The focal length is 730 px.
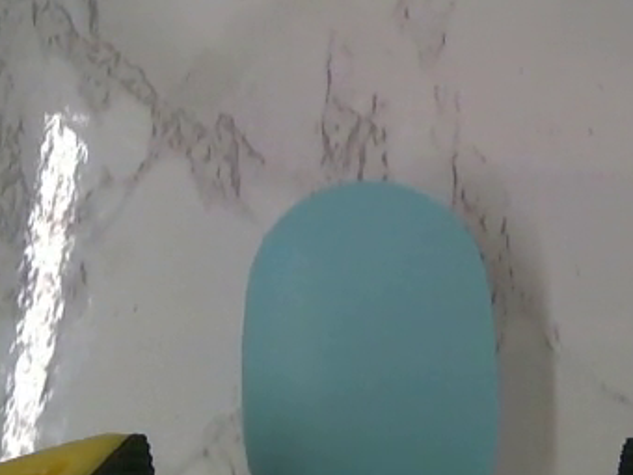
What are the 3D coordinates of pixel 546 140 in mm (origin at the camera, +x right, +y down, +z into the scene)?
(46, -19, 142)

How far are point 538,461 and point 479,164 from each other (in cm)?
5.7

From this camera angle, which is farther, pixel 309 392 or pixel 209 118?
pixel 209 118

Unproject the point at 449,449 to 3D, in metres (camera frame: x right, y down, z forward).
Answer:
(0.020, 0.032, 0.112)

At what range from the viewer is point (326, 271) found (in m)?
0.117

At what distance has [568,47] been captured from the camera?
0.476 ft

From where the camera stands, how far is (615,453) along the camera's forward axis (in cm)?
13.1

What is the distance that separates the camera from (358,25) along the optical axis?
0.495 ft

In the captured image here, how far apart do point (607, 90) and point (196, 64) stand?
0.086 m

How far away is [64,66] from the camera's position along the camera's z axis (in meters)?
0.157

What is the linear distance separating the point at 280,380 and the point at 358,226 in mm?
27

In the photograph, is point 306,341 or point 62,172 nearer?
point 306,341

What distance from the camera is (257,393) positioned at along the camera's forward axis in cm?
11.6

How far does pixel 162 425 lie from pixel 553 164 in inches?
3.55

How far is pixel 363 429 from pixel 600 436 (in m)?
0.049

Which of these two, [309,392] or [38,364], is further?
[38,364]

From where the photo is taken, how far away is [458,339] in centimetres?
11.4

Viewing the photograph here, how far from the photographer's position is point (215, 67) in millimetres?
153

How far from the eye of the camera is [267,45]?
152 mm

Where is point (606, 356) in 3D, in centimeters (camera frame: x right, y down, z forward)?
(5.4, 2.2, 13.4)

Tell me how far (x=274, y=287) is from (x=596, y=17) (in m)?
0.089
